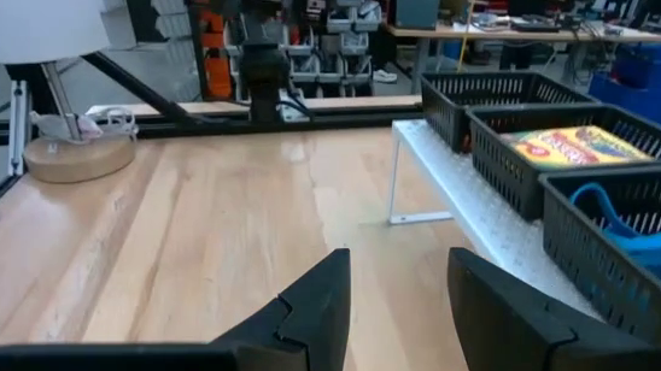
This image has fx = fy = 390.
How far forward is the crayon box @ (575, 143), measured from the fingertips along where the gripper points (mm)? 210
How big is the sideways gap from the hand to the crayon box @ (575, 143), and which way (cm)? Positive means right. 16.2
